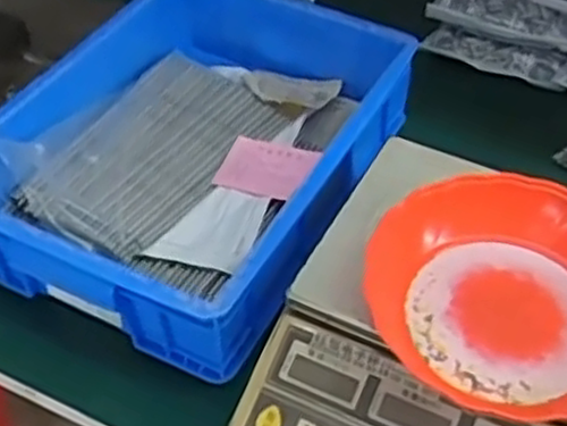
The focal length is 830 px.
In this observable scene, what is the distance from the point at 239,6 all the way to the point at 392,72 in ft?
0.68

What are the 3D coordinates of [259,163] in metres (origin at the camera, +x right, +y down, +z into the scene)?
(-0.024, -0.049, 0.820)

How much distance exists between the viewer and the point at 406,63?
0.82m

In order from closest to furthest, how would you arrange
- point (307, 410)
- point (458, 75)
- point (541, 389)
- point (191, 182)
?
1. point (541, 389)
2. point (307, 410)
3. point (191, 182)
4. point (458, 75)

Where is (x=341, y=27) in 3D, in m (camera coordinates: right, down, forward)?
(0.062, -0.195, 0.873)

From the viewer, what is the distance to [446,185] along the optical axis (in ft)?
2.08

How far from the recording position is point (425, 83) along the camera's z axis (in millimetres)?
971

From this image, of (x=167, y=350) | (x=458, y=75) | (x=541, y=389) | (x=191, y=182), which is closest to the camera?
(x=541, y=389)

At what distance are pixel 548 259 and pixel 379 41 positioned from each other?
0.33 m

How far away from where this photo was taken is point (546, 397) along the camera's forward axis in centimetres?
56.0

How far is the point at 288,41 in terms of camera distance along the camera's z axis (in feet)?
3.01

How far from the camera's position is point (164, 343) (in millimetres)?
712

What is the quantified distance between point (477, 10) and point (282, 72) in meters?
0.23

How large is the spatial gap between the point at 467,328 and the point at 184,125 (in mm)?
376

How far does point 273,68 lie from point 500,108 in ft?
0.89

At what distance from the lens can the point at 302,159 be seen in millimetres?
807

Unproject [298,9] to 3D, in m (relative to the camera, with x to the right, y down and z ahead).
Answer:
(0.016, -0.217, 0.886)

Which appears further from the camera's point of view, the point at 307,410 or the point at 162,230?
the point at 162,230

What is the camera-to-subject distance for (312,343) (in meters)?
0.63

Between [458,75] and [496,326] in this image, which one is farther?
[458,75]

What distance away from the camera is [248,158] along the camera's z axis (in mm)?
823

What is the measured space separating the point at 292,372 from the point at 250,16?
1.459ft

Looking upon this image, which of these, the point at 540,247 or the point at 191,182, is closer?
the point at 540,247
